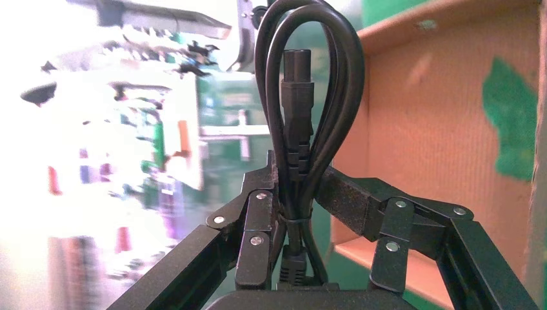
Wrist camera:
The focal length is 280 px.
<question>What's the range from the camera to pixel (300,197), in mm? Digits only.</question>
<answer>140</answer>
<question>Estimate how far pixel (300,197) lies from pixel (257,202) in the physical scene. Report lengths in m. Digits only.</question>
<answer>0.032</answer>
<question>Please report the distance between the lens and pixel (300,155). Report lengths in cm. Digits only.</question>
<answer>13.5</answer>
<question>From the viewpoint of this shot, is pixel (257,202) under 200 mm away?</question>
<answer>yes</answer>
